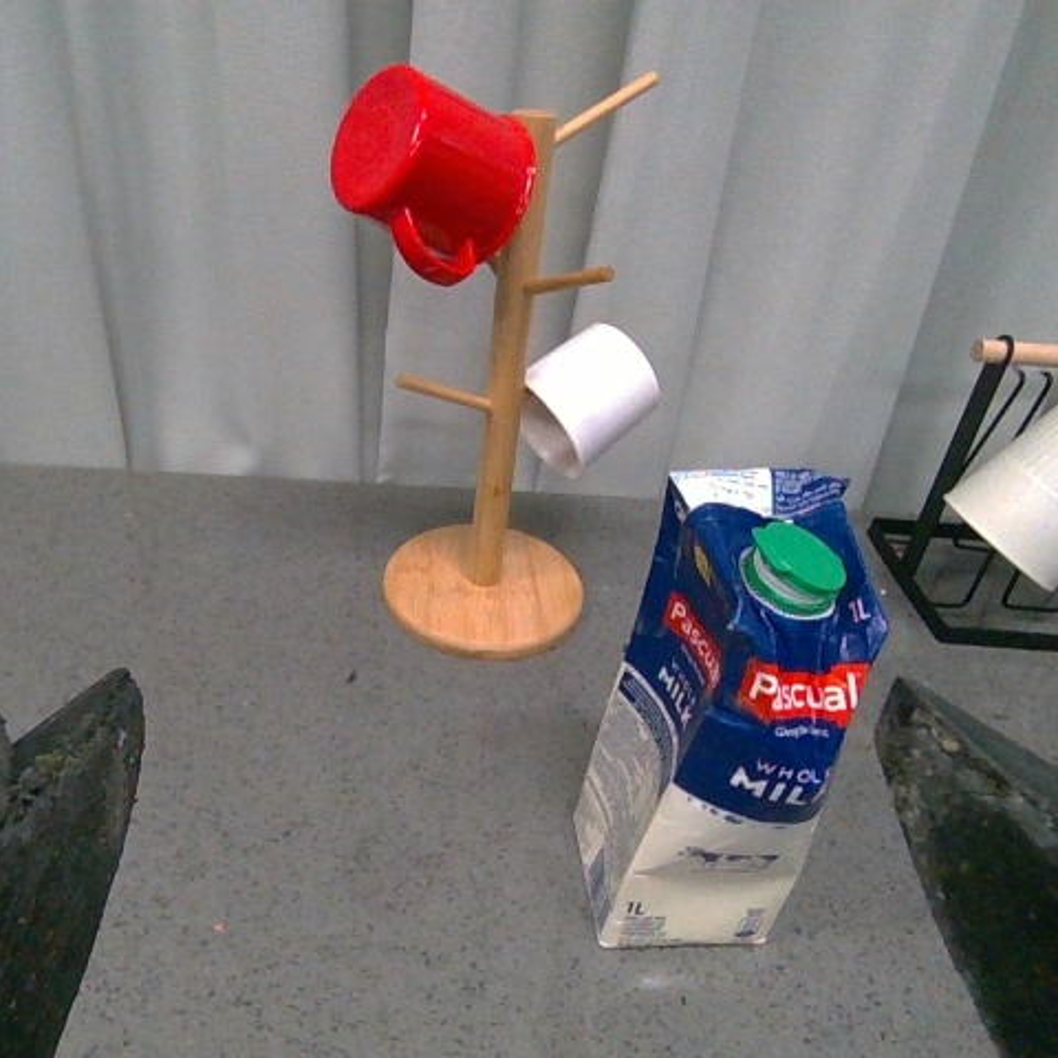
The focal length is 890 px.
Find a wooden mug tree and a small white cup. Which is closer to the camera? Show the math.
Wooden mug tree: pixel (490, 554), depth: about 56.2 cm
Small white cup: pixel (589, 397), depth: about 49.7 cm
Comparison: 49.7 < 56.2
Answer: small white cup
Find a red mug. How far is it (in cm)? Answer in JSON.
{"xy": [435, 155], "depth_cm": 37.3}
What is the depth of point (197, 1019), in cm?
34.4
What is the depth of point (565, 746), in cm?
47.8
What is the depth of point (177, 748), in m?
0.459
